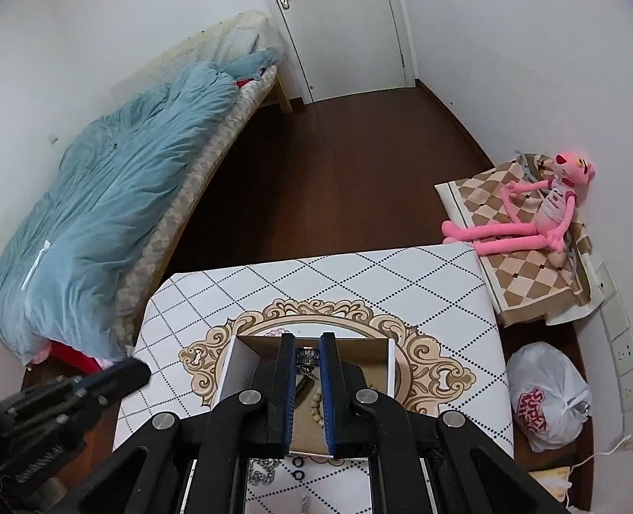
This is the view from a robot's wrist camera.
is the spot at pixel column 219, row 256 nearer to camera compared to the spot at pixel column 459, row 376
Answer:
No
Which of the spot at pixel column 453, row 104 or the spot at pixel column 379, row 288 is the shorter distance from the camera?
Answer:
The spot at pixel column 379, row 288
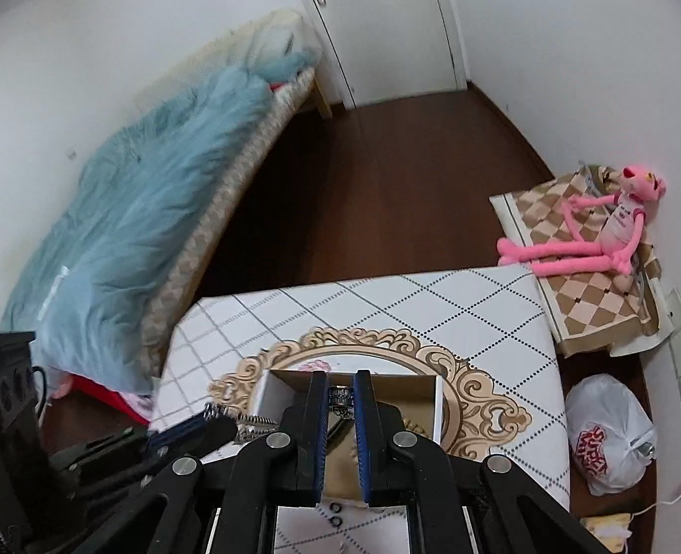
is the spot at pixel column 339, row 402 nearer to camera compared to the spot at pixel column 428, row 462
Answer:
No
Which of the spot at pixel column 154, row 283 or the spot at pixel column 434, row 259 is the shorter distance from the camera?
Answer:
The spot at pixel column 154, row 283
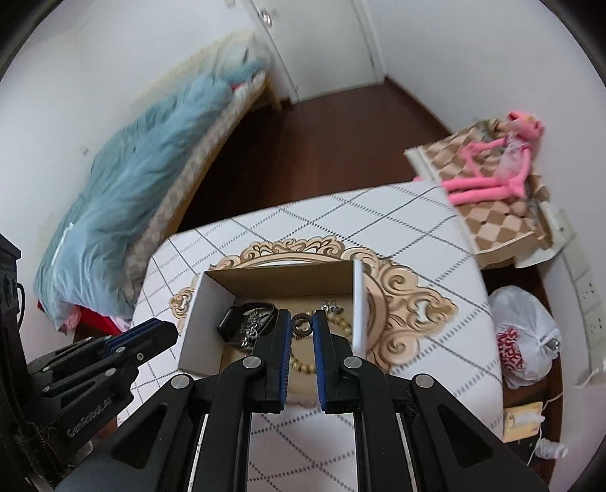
is the spot at pixel column 272, row 172 nearer to camera compared to the spot at pixel column 327, row 79
Answer:
Yes
Which of the spot at pixel column 280, row 276 or the spot at pixel column 247, row 151 is the shorter distance from the camera?
Answer:
The spot at pixel column 280, row 276
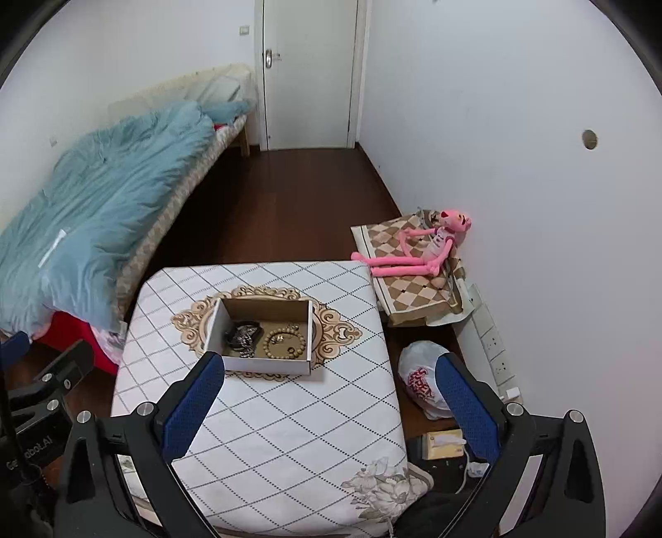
is the spot at pixel column 215, row 231 nearer to camera compared to the spot at pixel column 181, row 176
Answer:
No
Which of the spot at pixel column 129, row 392 or the spot at pixel column 206, row 237 is the shorter distance from the camera?
Answer:
The spot at pixel column 129, row 392
